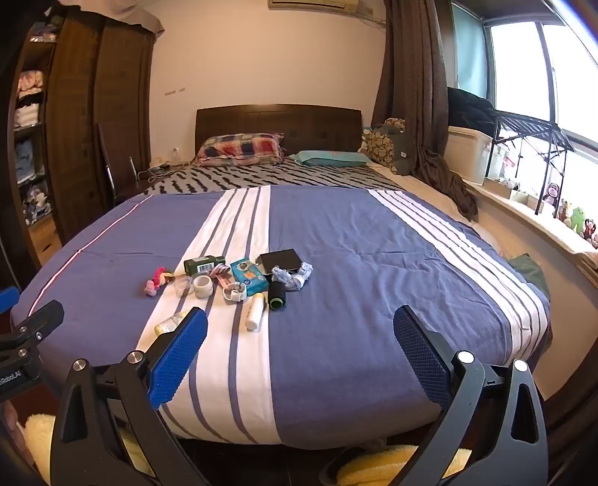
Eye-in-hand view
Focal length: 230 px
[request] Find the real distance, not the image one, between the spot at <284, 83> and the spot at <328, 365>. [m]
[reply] 2.127
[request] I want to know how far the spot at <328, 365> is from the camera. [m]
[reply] 0.262
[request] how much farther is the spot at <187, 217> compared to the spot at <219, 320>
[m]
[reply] 0.373
